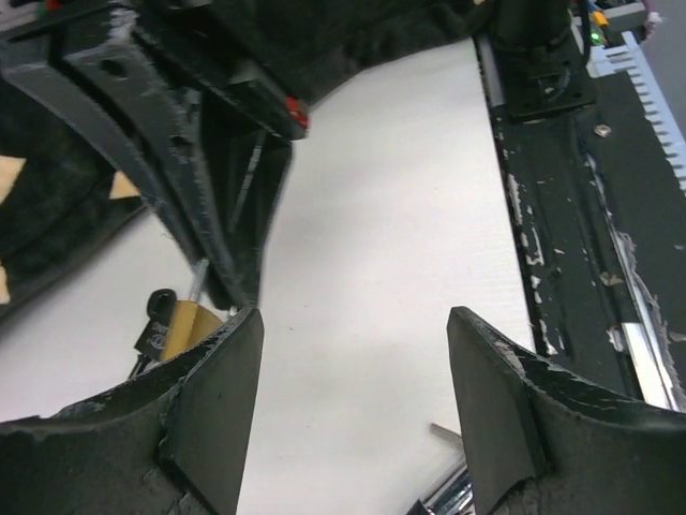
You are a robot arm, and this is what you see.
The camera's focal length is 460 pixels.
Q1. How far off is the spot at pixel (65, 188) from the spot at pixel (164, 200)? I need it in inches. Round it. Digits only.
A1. 11

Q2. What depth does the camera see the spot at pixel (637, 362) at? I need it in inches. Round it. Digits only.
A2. 11

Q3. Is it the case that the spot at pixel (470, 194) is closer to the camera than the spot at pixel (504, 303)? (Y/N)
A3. N

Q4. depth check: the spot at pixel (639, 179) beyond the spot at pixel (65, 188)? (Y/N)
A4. N

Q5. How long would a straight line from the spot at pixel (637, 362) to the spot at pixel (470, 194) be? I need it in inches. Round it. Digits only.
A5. 7

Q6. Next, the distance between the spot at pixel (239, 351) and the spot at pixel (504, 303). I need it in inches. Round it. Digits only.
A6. 9

